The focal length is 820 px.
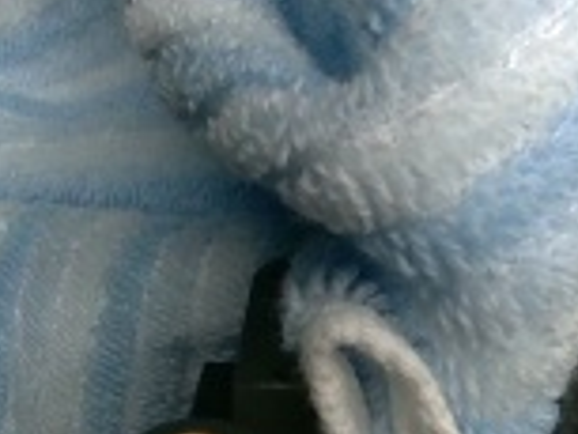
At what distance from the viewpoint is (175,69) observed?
0.281 ft

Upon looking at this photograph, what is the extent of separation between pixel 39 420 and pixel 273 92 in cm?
5.0

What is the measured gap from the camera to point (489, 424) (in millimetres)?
77

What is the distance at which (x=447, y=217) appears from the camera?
0.073 m

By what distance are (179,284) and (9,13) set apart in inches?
2.16

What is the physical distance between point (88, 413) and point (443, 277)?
47 millimetres

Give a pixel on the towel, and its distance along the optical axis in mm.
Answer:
(368, 137), 73 mm

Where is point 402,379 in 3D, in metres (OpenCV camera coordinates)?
(0.011, 0.015, 0.077)

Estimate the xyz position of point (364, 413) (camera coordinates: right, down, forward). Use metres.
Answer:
(0.007, 0.019, 0.079)

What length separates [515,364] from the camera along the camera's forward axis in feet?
0.249

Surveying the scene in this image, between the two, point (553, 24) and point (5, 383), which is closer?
point (553, 24)

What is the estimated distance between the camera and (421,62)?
0.074 m

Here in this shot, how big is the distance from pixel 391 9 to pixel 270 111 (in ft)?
0.048

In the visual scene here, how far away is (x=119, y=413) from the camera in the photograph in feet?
0.317

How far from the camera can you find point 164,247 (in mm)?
99

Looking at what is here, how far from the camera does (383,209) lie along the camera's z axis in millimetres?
73

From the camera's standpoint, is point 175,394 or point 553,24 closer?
point 553,24

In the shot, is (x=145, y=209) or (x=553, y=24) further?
(x=145, y=209)
